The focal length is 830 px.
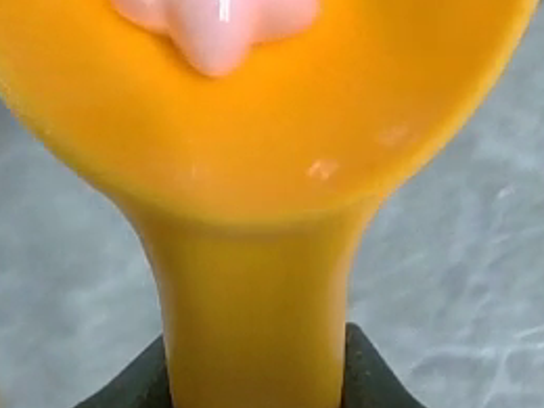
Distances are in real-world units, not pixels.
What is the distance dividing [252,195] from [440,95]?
2.1 centimetres

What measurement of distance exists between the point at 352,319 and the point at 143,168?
0.32 meters

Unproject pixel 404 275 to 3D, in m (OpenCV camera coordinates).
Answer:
(0.063, 0.034, 0.387)

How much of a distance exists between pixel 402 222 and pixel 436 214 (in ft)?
0.06

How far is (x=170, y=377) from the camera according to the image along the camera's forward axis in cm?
10.1

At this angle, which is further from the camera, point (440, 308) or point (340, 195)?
point (440, 308)

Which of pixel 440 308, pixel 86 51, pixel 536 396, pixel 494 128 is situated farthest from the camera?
pixel 536 396

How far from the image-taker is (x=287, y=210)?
83 millimetres

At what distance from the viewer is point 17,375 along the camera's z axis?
351 millimetres

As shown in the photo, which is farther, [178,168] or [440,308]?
[440,308]

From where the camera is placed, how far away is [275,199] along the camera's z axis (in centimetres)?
8.3

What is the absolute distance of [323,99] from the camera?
8.5cm

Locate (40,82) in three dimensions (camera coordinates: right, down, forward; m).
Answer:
(-0.022, -0.012, 0.080)

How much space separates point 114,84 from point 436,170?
28.7cm

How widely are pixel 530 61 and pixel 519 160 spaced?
1.93 inches

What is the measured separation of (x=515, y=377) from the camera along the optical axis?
46.2 centimetres

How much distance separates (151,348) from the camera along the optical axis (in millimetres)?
125

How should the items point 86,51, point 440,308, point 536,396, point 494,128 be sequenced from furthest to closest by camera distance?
point 536,396 → point 440,308 → point 494,128 → point 86,51

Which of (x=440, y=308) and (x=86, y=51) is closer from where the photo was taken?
(x=86, y=51)

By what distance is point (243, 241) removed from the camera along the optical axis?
8.7 centimetres

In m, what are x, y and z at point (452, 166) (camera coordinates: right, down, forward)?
(0.079, -0.016, 0.357)

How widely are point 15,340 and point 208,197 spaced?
0.28m

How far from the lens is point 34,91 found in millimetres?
80
